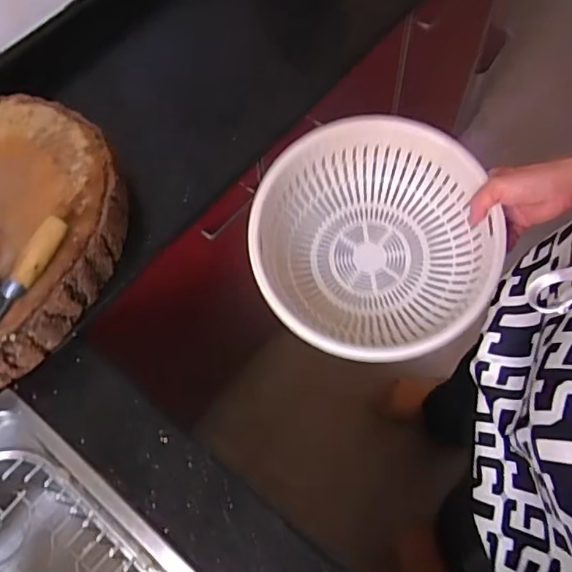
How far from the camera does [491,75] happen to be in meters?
1.752

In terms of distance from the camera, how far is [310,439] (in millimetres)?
1536

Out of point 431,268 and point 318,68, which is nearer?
point 431,268

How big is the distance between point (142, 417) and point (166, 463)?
0.198ft

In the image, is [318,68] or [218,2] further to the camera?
[318,68]

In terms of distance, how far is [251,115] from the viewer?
107.2cm

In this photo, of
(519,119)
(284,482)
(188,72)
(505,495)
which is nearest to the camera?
(505,495)

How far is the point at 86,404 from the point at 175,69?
649mm

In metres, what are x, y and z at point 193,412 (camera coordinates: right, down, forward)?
(-0.247, 0.338, 1.466)

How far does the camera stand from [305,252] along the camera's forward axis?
0.696m

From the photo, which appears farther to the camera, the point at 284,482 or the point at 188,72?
the point at 284,482

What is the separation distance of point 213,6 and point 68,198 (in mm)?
496

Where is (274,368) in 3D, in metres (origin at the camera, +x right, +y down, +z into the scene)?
(-0.032, 0.234, 1.566)

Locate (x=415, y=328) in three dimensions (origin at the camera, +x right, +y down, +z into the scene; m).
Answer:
(0.153, 0.051, 0.650)

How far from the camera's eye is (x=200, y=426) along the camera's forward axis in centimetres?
146.0

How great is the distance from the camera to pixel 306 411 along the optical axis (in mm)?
1559

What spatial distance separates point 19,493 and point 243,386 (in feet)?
3.069

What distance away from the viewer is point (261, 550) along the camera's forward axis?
1.676ft

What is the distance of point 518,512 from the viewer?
367 mm

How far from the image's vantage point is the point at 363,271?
2.244 feet

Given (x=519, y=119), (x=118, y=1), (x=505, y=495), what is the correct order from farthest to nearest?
(x=519, y=119), (x=118, y=1), (x=505, y=495)

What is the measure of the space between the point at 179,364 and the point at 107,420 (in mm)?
897

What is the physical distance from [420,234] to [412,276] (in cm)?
5.7
